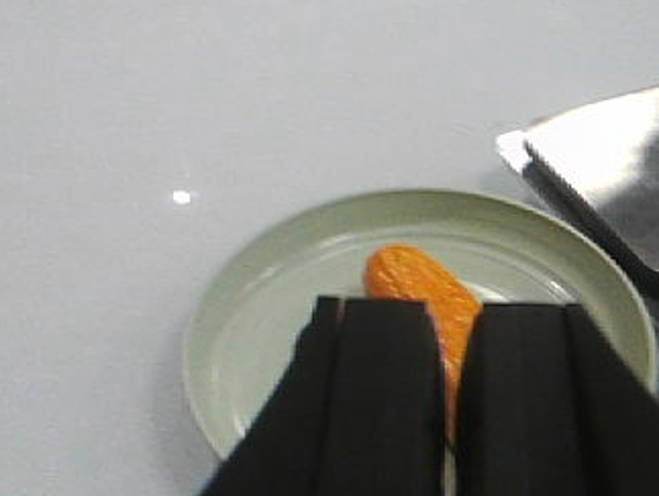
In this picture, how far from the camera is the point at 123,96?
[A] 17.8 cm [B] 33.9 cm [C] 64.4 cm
[C]
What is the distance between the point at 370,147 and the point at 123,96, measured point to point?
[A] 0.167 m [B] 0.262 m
[A]
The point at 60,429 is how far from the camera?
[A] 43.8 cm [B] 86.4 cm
[A]
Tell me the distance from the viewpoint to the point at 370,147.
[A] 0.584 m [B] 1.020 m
[A]
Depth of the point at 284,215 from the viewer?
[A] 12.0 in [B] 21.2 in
[B]
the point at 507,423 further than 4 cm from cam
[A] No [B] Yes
[B]
